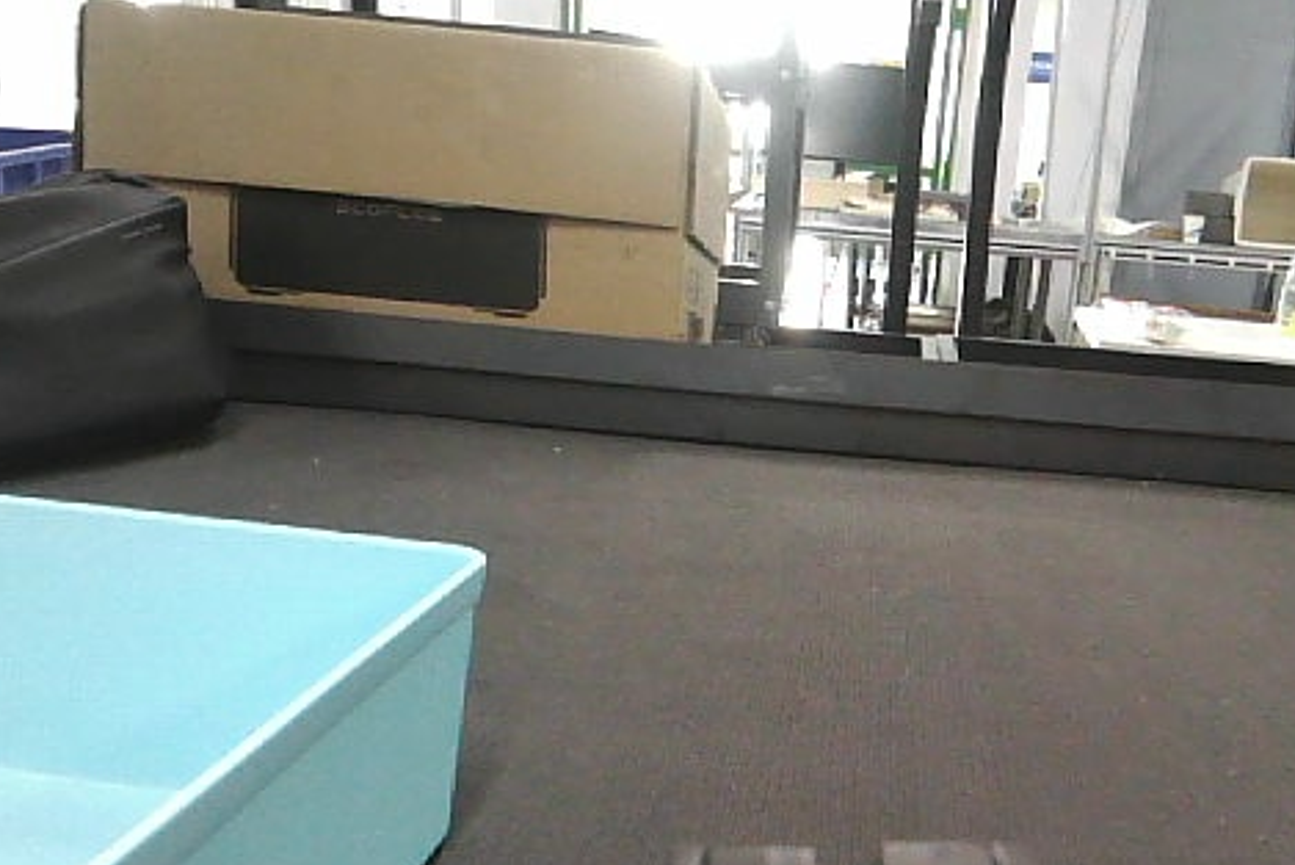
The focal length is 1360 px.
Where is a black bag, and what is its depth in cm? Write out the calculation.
Pixel: (86, 352)
Endpoints: (44, 183), (96, 449)
Apparent size = sqrt((96 - 44)**2 + (449 - 183)**2) = 271 px
Physical size ~ 19.6 cm
Depth = focal length * physical size / apparent size = 1360 * 19.6 / 271 = 98.4 cm
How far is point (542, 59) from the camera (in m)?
1.22
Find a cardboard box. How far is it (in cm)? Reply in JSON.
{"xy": [363, 164], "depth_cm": 122.2}
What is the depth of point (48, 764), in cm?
47.6
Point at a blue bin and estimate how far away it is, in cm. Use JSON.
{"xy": [211, 711], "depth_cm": 46.0}
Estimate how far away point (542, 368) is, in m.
1.16
